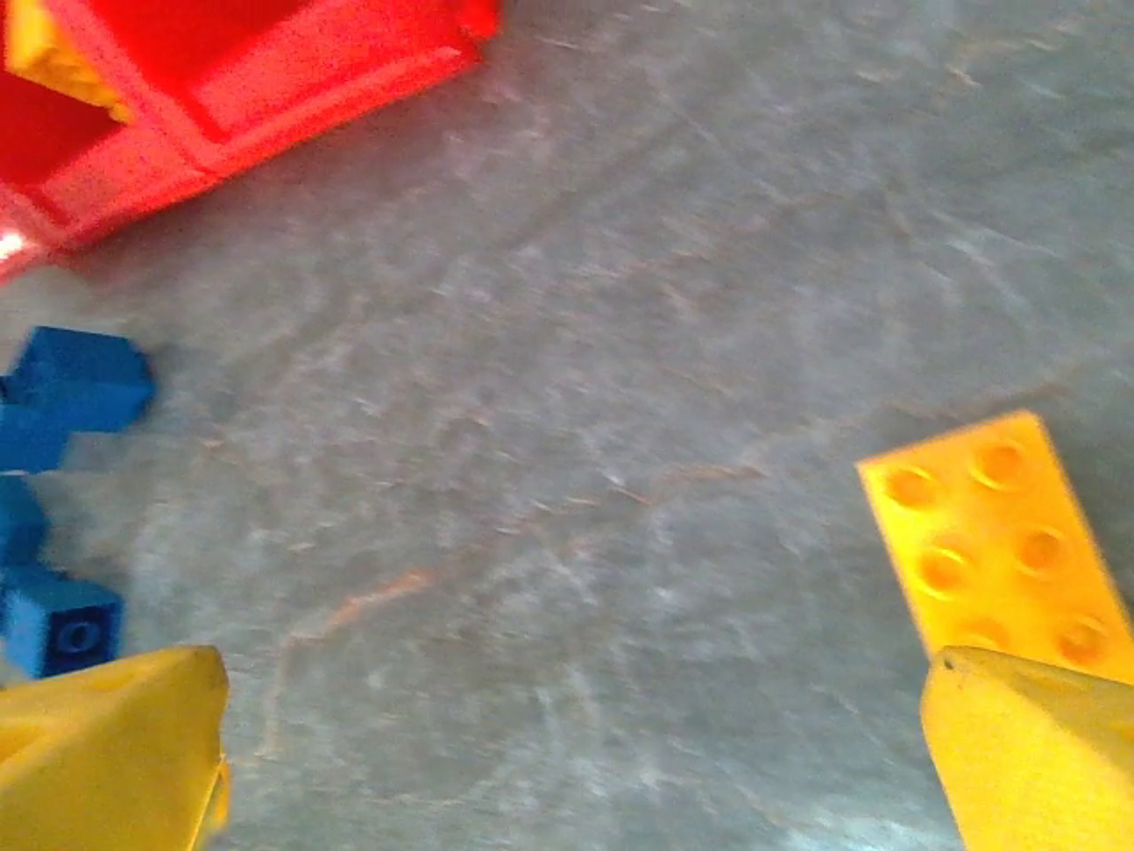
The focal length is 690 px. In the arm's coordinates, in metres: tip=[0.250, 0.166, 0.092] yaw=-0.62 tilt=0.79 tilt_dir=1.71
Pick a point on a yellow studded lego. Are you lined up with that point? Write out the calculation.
Yellow studded lego: pixel (994, 550)
Going straight down, the gripper lands at: (772, 598)
Gap right in the image ≈ 0.044 m
Gap up in the image ≈ 0.014 m
Image right, in the arm's axes = (cos(yaw), sin(yaw)) = (cos(-0.62), sin(-0.62)) = (0.814, -0.581)
Image up, in the arm's axes = (-sin(yaw), cos(yaw)) = (0.581, 0.814)
Move = gap right × image right + gap up × image up = 0.044 × (0.814, -0.581) + 0.014 × (0.581, 0.814) = (0.044, -0.014) m
New position = tip + move = (0.250, 0.166) + (0.044, -0.014) = (0.294, 0.152) m
Distance to move = √(0.044² + (-0.014)²) = 0.046 m
Lined up (within 0.02 m)? 0.046 ≥ 0.02, so no
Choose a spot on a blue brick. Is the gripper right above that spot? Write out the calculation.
Blue brick: pixel (84, 380)
Going straight down, the gripper lands at: (772, 598)
Gap right in the image ≈ -0.275 m
Gap up in the image ≈ 0.069 m
Image right, in the arm's axes = (cos(yaw), sin(yaw)) = (cos(-0.62), sin(-0.62)) = (0.814, -0.581)
Image up, in the arm's axes = (-sin(yaw), cos(yaw)) = (0.581, 0.814)
Move = gap right × image right + gap up × image up = -0.275 × (0.814, -0.581) + 0.069 × (0.581, 0.814) = (-0.184, 0.216) m
New position = tip + move = (0.250, 0.166) + (-0.184, 0.216) = (0.066, 0.382) m
Distance to move = √((-0.184)² + 0.216²) = 0.284 m
Lined up (within 0.02 m)? 0.284 ≥ 0.02, so no
